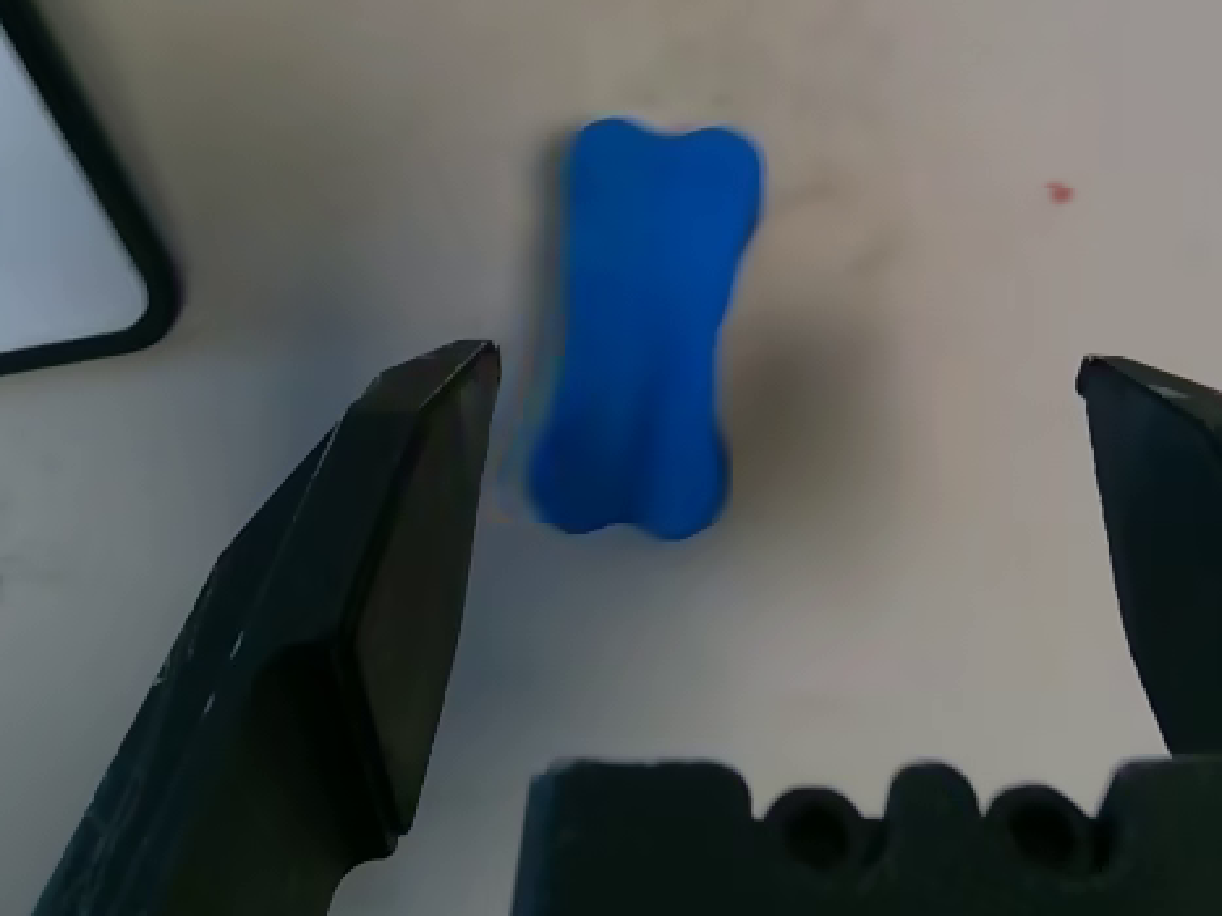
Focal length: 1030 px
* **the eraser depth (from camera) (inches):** 6
